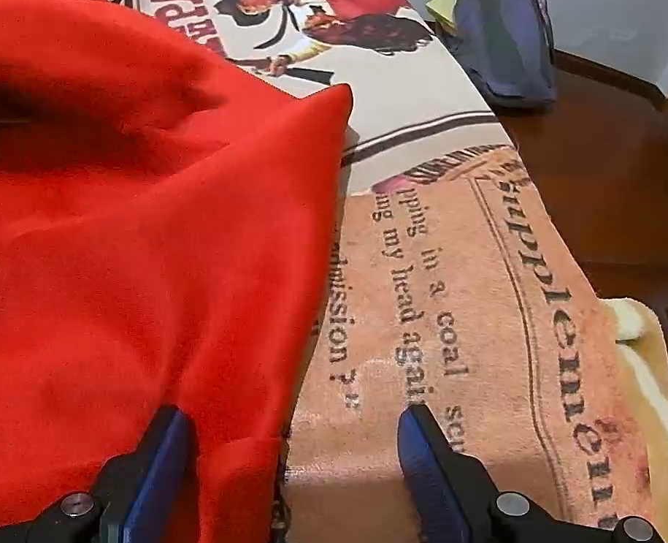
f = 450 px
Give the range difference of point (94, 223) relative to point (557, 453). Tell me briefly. About 0.024 m further away.
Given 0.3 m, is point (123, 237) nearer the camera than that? Yes.
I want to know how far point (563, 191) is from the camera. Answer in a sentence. Point (563, 191) sits about 1.006 m away.
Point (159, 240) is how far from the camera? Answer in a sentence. It's 0.130 m away.
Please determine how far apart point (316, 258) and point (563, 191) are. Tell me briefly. Approximately 1.063 m.
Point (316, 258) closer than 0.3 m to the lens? Yes.
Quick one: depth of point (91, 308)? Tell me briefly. 0.117 m or so.
